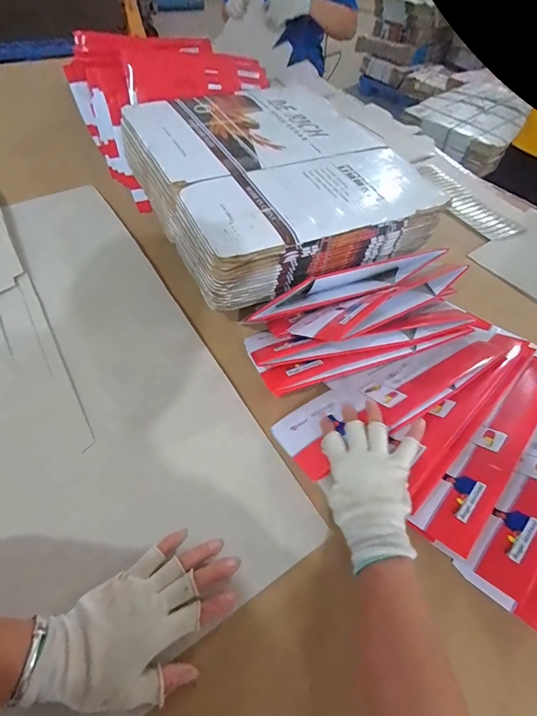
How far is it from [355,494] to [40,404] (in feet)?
1.366

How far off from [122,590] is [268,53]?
5.403 feet

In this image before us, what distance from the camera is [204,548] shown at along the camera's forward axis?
385 mm

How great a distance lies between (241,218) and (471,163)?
1361 mm

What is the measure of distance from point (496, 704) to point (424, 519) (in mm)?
160

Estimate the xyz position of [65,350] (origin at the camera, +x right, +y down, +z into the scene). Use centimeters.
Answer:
(-30.3, -1.2, 53.9)

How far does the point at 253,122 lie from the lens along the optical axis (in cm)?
71.4

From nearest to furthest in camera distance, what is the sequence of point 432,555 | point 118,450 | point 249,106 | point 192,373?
1. point 432,555
2. point 118,450
3. point 192,373
4. point 249,106

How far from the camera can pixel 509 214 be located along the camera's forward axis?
2.777ft

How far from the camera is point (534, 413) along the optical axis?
0.485 m

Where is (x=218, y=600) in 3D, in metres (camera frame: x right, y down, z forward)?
(-0.050, 0.243, 0.362)

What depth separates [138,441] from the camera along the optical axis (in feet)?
1.506

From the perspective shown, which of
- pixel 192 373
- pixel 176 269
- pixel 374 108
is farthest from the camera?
pixel 374 108

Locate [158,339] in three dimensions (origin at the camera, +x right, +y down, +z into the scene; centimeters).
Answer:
(-17.2, -2.9, 56.7)

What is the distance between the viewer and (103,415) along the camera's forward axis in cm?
53.9

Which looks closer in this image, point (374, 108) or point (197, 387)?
point (197, 387)

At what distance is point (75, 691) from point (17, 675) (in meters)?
0.047

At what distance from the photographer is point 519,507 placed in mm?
407

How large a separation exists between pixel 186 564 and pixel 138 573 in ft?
0.156

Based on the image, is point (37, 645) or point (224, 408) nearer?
point (37, 645)

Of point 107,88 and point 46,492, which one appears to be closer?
point 46,492

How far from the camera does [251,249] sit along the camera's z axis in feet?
1.618

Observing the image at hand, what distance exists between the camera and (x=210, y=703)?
0.318 metres
